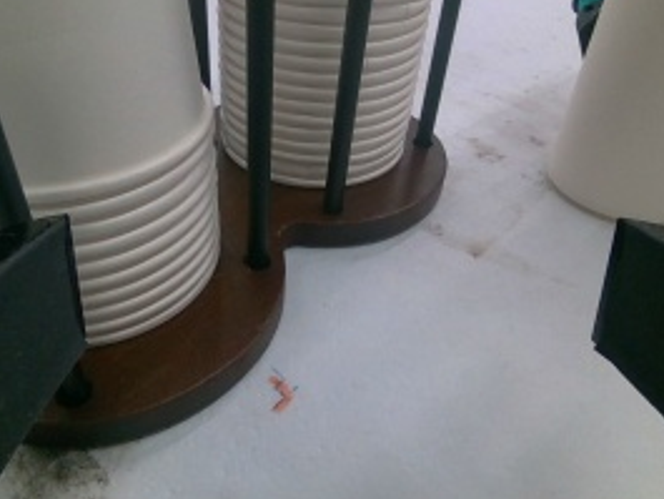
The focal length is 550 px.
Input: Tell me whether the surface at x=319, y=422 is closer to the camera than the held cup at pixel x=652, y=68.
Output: yes
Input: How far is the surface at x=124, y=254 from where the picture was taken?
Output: 12.4 cm
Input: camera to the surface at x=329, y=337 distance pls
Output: 16.3 cm
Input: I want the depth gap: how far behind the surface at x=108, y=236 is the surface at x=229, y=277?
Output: 4.3 cm
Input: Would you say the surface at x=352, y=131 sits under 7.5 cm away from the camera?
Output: no
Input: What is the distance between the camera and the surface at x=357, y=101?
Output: 16.4 cm
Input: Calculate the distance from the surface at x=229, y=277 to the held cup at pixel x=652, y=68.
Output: 15.2 cm
